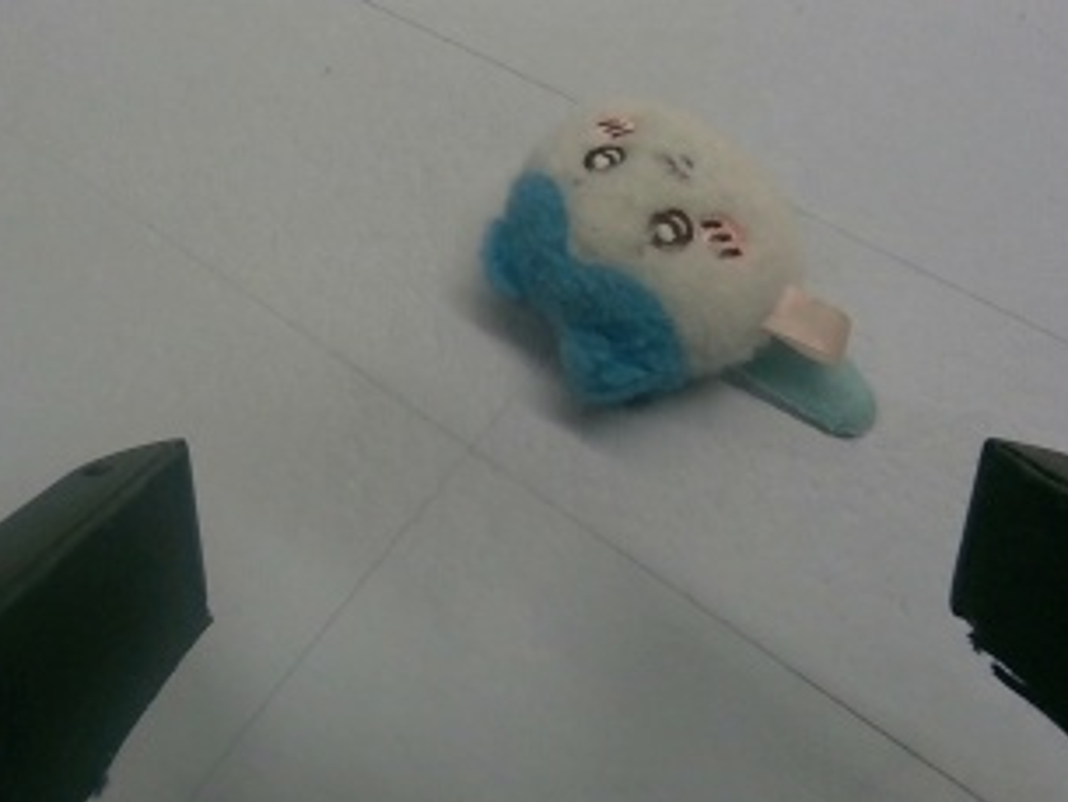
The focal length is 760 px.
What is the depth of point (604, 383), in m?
0.146
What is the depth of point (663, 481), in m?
0.155
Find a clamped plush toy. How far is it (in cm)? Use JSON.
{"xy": [646, 246], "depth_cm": 14.1}
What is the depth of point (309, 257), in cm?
18.4
